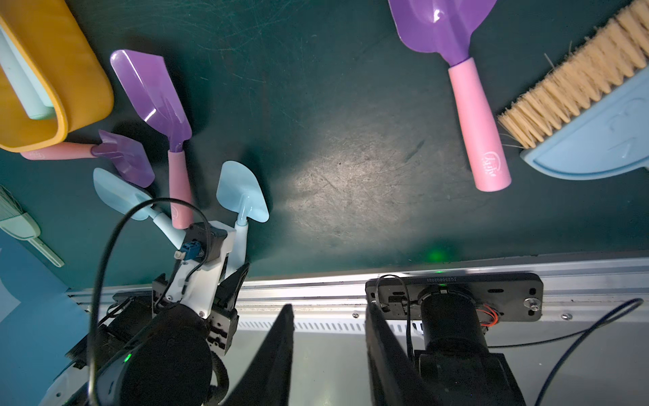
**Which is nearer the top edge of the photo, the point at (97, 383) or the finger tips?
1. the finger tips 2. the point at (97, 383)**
1

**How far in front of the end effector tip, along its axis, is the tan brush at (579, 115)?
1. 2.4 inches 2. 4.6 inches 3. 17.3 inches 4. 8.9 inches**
2

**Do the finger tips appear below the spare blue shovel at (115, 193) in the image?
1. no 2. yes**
2

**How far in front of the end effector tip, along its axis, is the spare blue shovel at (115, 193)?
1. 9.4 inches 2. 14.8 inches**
1

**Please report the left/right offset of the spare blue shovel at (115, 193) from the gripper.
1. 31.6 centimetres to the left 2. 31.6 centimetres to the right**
1

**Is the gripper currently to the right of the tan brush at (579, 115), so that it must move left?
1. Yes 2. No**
2

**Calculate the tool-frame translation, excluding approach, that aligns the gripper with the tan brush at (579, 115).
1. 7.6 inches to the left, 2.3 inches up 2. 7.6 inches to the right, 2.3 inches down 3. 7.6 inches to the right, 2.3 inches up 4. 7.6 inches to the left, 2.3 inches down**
3

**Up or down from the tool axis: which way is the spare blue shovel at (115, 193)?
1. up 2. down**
2

